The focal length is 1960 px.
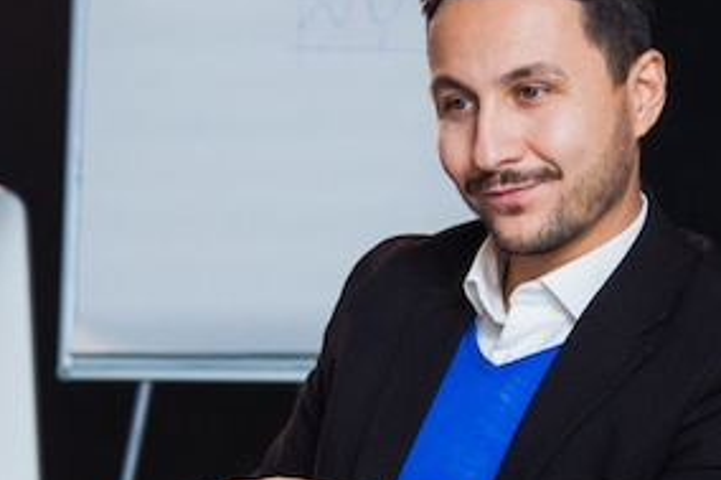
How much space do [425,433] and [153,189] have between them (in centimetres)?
147

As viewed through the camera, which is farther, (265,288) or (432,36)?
(265,288)

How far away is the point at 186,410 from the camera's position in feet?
14.5

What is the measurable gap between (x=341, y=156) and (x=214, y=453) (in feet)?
4.16

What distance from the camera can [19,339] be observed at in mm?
984

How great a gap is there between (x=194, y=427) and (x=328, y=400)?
2302 mm

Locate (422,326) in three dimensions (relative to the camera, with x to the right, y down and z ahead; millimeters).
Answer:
(67, 93, 2104)

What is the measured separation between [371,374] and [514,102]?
0.35 meters

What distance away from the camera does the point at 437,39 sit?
199 centimetres

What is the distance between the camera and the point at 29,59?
4492 mm

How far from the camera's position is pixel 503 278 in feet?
6.78

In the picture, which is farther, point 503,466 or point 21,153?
point 21,153

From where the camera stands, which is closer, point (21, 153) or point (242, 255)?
point (242, 255)

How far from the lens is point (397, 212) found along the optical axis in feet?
10.9

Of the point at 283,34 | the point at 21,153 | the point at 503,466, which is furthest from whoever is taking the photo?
the point at 21,153

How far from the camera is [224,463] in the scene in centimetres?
441

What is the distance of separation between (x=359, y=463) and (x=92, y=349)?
4.72ft

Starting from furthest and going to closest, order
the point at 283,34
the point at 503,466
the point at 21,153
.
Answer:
the point at 21,153 > the point at 283,34 > the point at 503,466

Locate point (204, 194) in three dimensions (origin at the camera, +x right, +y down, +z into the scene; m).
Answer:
(-0.27, -0.08, 3.39)

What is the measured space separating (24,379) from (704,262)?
1126mm

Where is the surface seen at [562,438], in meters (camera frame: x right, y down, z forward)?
(0.19, 0.19, 1.87)

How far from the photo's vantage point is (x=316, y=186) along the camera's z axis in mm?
3357

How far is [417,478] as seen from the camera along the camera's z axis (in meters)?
1.99
